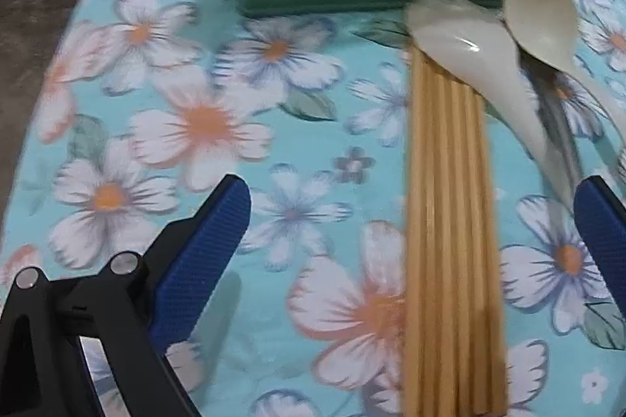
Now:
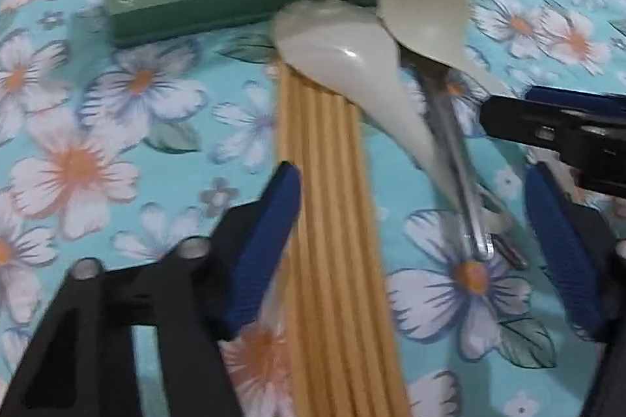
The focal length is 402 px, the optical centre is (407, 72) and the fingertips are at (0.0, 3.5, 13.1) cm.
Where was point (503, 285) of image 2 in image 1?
[591, 270]
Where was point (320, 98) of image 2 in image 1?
[449, 85]
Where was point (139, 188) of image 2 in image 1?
[271, 149]
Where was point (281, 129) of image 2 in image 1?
[414, 109]
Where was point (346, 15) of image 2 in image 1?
[472, 14]
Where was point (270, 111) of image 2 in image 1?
[404, 91]
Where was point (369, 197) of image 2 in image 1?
[489, 178]
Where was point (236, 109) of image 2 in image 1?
[372, 86]
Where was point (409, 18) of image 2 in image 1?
[528, 23]
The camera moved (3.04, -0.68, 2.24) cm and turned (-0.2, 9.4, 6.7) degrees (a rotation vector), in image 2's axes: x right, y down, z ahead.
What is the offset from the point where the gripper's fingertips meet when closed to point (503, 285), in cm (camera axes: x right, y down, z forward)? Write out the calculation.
Match in image 1: (591, 270)
Lens distortion: too large to triangulate
Estimated depth ≈ 15.3 cm
Right of the camera ≈ 4.2 cm
Down from the camera ≈ 9.2 cm
Offset = (right, down, depth) - fingertips = (4.2, 9.2, 15.3) - (0.0, 3.5, 13.1) = (4.2, 5.7, 2.2) cm
Would closing now pinch that exact spot? no
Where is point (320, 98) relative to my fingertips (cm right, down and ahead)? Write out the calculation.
Match in image 1: (449, 85)
Lens distortion: small
With the camera's turn undone = (449, 85) rotated by (0.2, -9.4, -6.7) degrees = (384, 82)
Disparity in x = 384 - 320 = 64 px
Pixels from centre = 384 - 407 = -23 px
Depth = (focal length · move right - pixels from centre · move ahead) / disparity = (402 · 3.04 - (-23) · 2.24) / 64 = (1222.08 - (-51.52)) / 64 = 1273.6 / 64 = 19.9 cm
Right of the camera = (x - centre x) · depth / focal length = (320 - 407) · 19.9 / 402 = -4.3 cm
Down from the camera = (y - centre y) · depth / focal length = (98 - 72) · 19.9 / 402 = 1.3 cm
Offset = (right, down, depth) - fingertips = (-4.3, 1.3, 19.9) - (0.0, 3.5, 13.1) = (-4.3, -2.2, 6.8) cm
Would closing now pinch that exact spot? no
